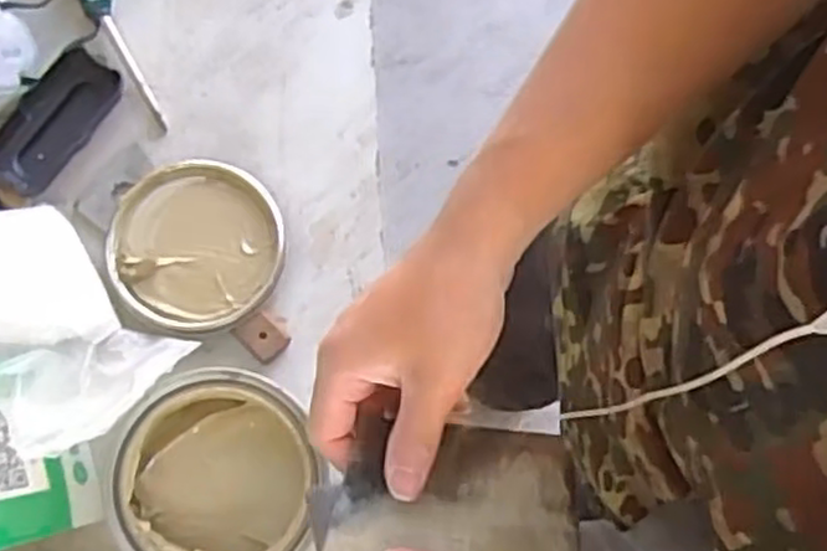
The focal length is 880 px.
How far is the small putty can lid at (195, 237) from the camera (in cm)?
61.7
